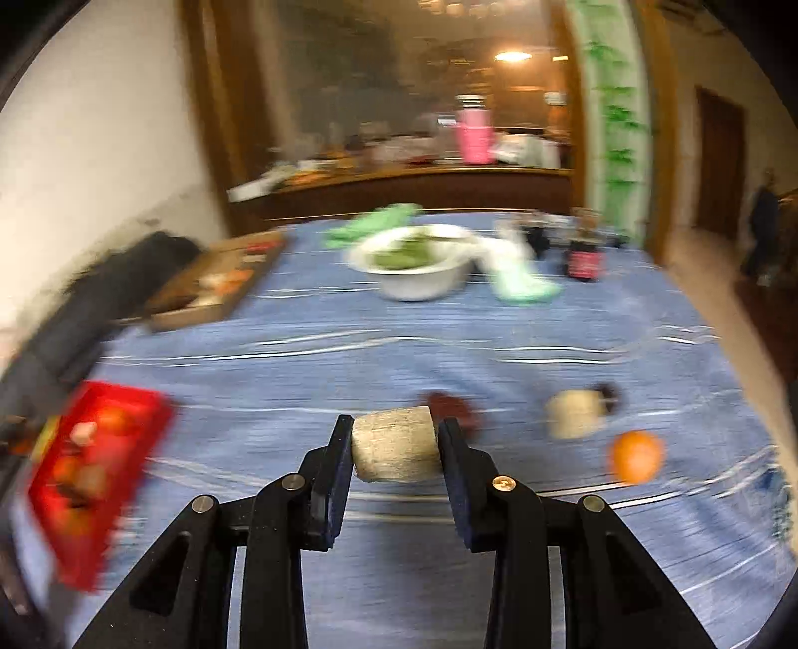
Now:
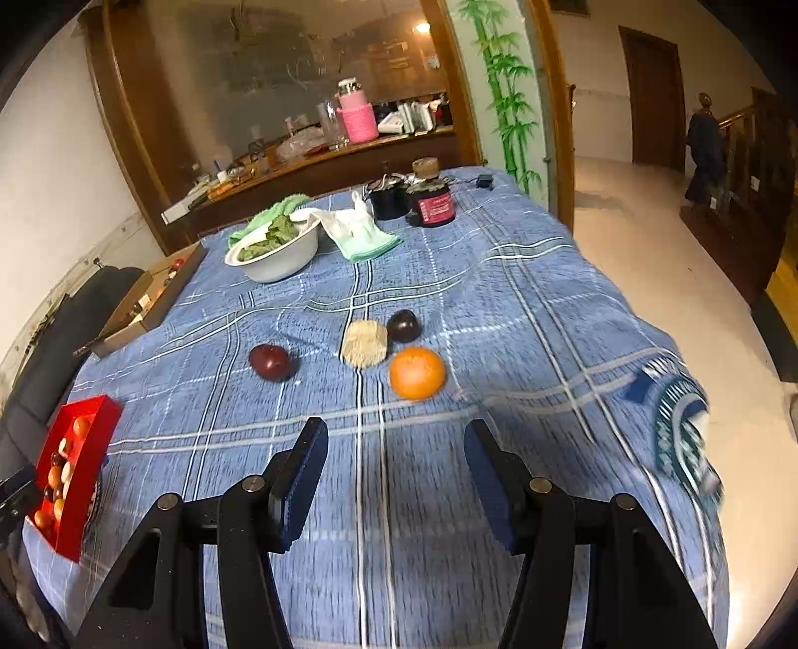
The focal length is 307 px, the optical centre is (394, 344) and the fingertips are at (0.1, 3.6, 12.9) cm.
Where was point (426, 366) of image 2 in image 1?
[653, 452]
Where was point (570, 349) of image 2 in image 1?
[732, 441]
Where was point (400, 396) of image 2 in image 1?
[620, 478]
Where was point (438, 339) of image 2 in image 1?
[638, 419]
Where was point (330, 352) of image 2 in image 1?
[525, 415]
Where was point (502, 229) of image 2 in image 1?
[657, 305]
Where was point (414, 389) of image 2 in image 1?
[642, 476]
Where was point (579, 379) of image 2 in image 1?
[737, 468]
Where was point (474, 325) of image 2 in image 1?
[667, 409]
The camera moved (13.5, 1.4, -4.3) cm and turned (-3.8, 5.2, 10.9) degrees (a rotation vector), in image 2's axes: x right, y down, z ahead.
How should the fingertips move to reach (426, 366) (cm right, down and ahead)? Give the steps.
Match in image 1: (653, 452)
Lens distortion: too large to triangulate
Depth by eye ≈ 18.6 cm
Right of the camera = (x − centre x) × depth ÷ focal length = (426 − 394) × 18.6 ÷ 307 = 1.9 cm
Down from the camera = (y − centre y) × depth ÷ focal length = (366 − 344) × 18.6 ÷ 307 = 1.3 cm
From the fingertips = (right, down, depth) − fingertips = (1.9, 1.3, 18.6) − (0.1, 3.6, 12.9) = (1.8, -2.3, 5.7) cm
Is that point where the fingertips would close? no
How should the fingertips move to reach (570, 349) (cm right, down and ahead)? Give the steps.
Match in image 1: (732, 441)
Lens distortion: too large to triangulate
Depth by eye ≈ 18.2 cm
Right of the camera ≈ 11.9 cm
Down from the camera ≈ 0.3 cm
From the fingertips = (right, down, depth) − fingertips = (11.9, 0.3, 18.2) − (0.1, 3.6, 12.9) = (11.8, -3.3, 5.3) cm
Is that point where the fingertips would close? no
